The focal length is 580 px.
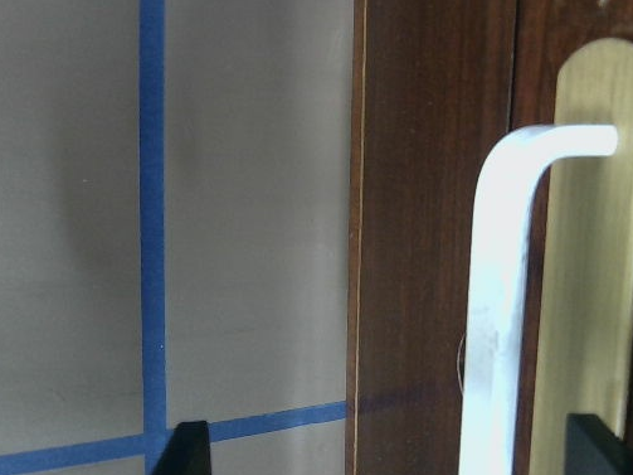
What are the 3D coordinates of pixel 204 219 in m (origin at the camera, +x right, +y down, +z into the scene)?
(-0.051, -0.008, 0.265)

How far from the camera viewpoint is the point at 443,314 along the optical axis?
0.22m

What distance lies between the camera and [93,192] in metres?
0.25

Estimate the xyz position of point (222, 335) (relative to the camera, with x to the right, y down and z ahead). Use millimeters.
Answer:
(-44, 46, 278)

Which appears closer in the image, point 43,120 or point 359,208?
point 43,120

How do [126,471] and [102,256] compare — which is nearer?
[102,256]

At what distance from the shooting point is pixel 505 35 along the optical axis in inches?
6.97

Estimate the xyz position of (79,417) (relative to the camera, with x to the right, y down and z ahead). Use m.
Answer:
(-0.103, 0.079, 0.261)

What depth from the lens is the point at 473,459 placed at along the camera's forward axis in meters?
0.14

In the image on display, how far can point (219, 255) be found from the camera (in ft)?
0.89

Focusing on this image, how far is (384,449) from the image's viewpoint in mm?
271

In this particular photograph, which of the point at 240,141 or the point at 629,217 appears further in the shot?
the point at 240,141

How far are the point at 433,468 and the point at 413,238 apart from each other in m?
0.09

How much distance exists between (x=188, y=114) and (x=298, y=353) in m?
0.13

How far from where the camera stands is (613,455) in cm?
12.2

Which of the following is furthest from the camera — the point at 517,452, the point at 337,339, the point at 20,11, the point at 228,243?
the point at 337,339

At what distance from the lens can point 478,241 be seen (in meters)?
0.14

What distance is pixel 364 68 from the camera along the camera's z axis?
264mm

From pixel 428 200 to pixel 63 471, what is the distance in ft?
0.65

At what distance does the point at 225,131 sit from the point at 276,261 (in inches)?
2.59

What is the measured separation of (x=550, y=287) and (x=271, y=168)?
15.1 centimetres

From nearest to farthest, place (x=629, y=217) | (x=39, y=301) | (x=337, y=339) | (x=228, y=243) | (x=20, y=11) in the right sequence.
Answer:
1. (x=629, y=217)
2. (x=20, y=11)
3. (x=39, y=301)
4. (x=228, y=243)
5. (x=337, y=339)

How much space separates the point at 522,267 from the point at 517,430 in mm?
64
